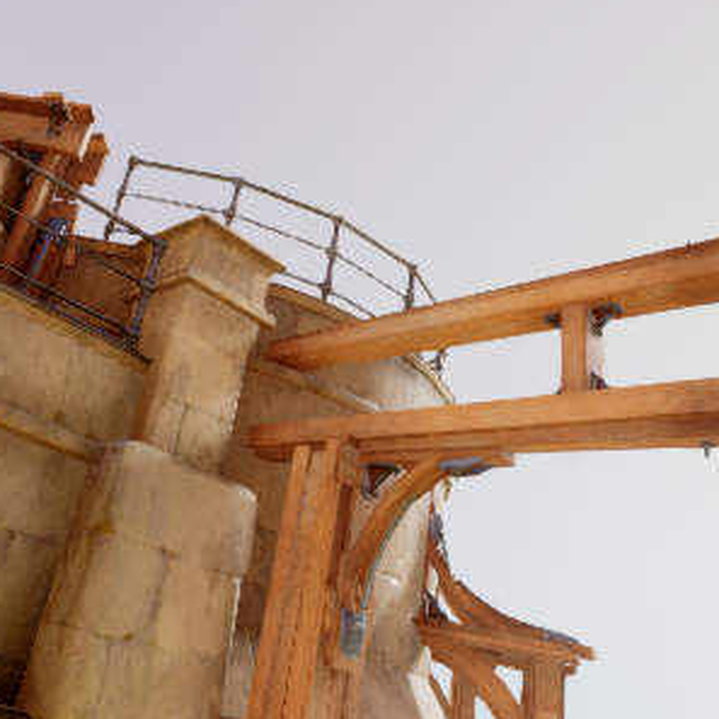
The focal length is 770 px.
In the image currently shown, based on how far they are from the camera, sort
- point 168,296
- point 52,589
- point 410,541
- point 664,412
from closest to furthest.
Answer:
point 664,412 < point 52,589 < point 168,296 < point 410,541

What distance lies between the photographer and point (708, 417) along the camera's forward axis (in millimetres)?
3969

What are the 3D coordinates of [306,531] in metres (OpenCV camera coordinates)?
(-0.38, 1.06, 5.17)

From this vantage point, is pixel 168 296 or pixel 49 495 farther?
pixel 168 296

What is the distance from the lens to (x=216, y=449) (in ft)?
17.3

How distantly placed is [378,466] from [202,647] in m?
1.49

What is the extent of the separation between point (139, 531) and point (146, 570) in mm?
213

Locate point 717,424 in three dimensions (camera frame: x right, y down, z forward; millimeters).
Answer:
(1596, 258, 3932)

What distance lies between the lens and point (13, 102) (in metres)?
5.89

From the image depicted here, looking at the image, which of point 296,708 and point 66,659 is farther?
point 296,708

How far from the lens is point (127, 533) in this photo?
14.6 ft

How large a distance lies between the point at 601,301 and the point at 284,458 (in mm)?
2497

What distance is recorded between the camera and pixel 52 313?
15.0 feet

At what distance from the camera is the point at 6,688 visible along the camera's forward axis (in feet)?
13.8

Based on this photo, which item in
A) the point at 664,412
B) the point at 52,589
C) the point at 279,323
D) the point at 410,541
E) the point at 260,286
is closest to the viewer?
the point at 664,412

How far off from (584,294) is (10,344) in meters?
3.31

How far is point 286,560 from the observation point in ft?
16.9

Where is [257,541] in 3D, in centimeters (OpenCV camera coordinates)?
(-76, 126, 575)

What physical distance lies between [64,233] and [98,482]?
230 centimetres

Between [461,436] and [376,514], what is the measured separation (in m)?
0.71

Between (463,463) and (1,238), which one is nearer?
(463,463)

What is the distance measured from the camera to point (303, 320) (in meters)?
6.42

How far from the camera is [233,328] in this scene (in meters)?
5.53
